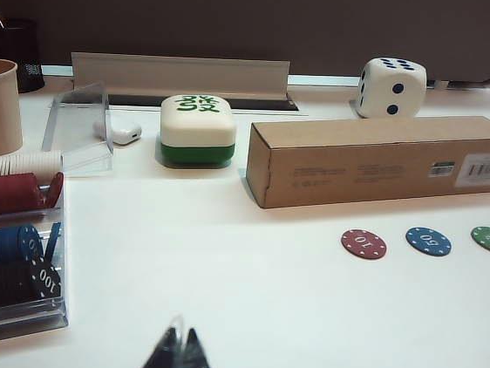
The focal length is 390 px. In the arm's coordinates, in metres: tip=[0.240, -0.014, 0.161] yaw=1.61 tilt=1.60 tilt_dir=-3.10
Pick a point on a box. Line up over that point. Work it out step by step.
Box: at (368, 160)
Going straight down, the gripper lands: below the image
Error right in the image ≈ 0.157 m
Error up in the image ≈ 0.295 m
Image right, in the arm's axes = (cos(yaw), sin(yaw)) = (cos(1.61), sin(1.61)) = (-0.039, 0.999)
Image up, in the arm's axes = (-sin(yaw), cos(yaw)) = (-0.999, -0.039)
Move = error right × image right + error up × image up = 0.157 × (-0.039, 0.999) + 0.295 × (-0.999, -0.039) = (-0.301, 0.145) m
New position = tip + move = (0.240, -0.014) + (-0.301, 0.145) = (-0.061, 0.131) m
Length of the move = √((-0.301)² + 0.145²) = 0.334 m
Already lined up (within 0.02 m)? 0.334 ≥ 0.02, so no
